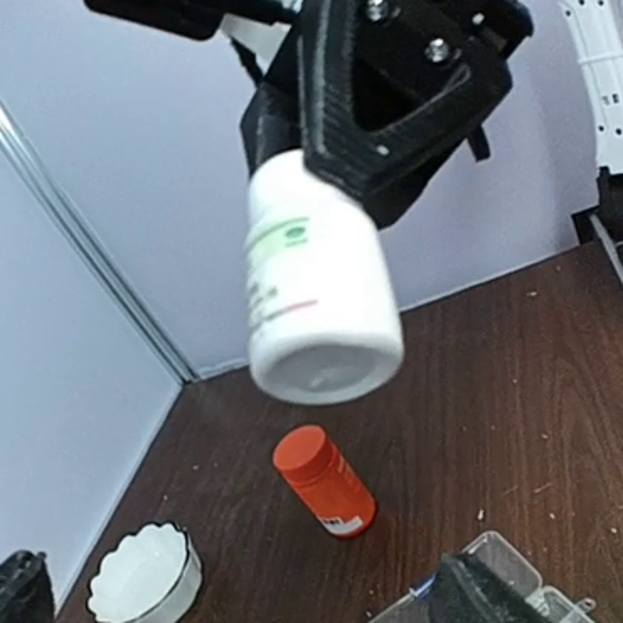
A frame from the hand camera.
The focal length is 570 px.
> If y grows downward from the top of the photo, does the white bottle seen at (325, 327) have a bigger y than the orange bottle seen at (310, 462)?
no
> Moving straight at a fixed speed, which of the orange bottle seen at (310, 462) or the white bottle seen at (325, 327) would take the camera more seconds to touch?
the orange bottle
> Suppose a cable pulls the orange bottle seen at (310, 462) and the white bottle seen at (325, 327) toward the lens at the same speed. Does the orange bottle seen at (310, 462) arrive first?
no
